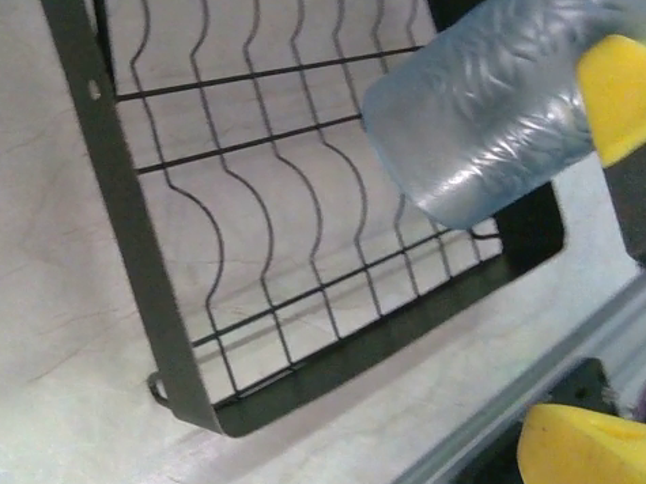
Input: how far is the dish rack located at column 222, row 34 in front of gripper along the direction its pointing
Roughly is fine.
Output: 28 cm
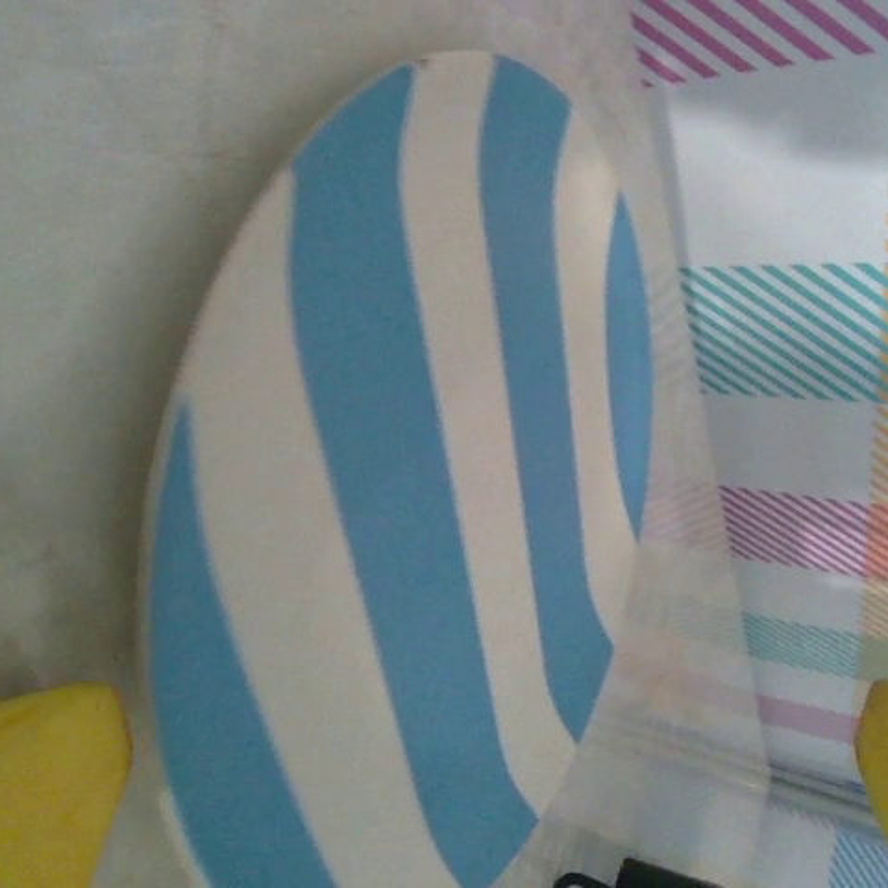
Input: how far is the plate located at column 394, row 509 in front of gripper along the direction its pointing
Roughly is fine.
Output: 6 cm
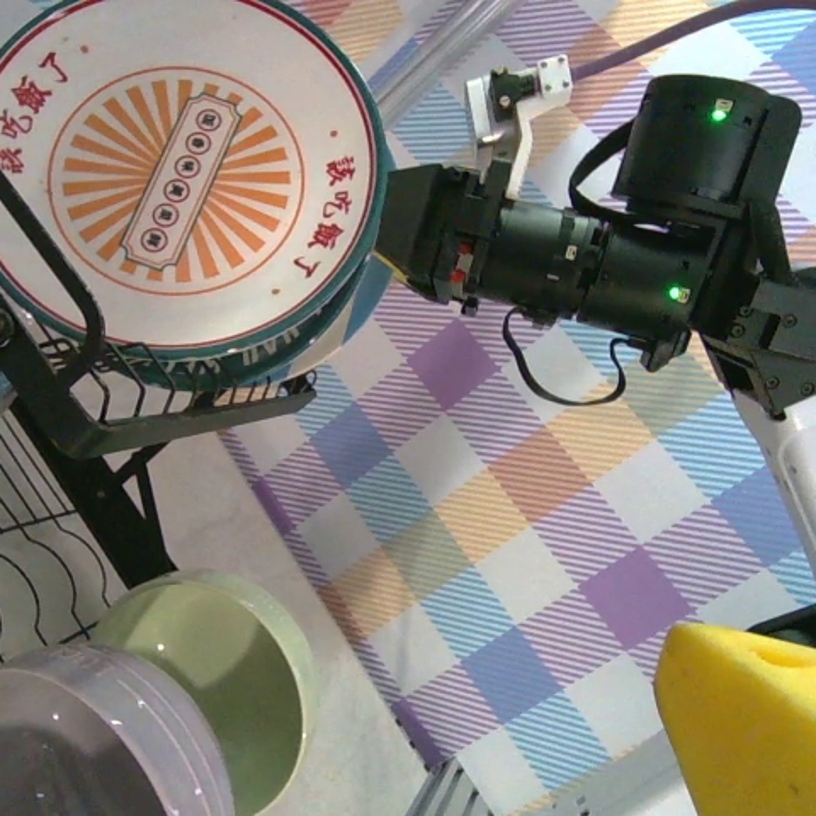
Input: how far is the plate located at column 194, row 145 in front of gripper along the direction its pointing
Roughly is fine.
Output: 29 cm
